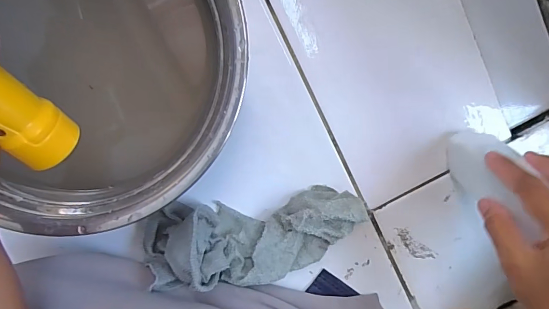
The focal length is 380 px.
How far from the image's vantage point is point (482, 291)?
14.26 inches

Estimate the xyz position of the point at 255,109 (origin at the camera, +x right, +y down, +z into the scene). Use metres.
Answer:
(-0.016, -0.038, 0.319)

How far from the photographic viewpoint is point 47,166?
0.21 meters

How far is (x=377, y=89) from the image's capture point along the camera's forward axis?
0.33m

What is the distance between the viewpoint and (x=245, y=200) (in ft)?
1.08

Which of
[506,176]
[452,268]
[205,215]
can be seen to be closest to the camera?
[506,176]

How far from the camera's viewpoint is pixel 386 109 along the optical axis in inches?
13.25

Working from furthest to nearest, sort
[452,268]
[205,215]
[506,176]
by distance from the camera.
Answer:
[452,268] → [205,215] → [506,176]

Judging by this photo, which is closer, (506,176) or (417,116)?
(506,176)

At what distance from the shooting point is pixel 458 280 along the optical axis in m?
0.36

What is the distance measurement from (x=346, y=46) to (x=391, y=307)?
244mm

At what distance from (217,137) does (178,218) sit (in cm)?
10.1

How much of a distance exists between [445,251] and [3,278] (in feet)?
1.11

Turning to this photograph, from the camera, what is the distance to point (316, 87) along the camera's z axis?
12.74 inches

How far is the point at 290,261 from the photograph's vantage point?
0.32 meters

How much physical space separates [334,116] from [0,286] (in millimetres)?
256

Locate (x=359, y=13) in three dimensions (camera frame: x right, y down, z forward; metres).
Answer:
(0.072, -0.120, 0.320)

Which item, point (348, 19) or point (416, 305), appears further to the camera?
point (416, 305)

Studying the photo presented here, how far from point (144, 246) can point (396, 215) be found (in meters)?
0.22

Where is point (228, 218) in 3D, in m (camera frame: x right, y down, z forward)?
(-0.040, 0.056, 0.328)

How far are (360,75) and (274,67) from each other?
76 mm

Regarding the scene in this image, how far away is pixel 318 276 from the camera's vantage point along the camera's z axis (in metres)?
0.34

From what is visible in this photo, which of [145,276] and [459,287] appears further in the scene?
[459,287]
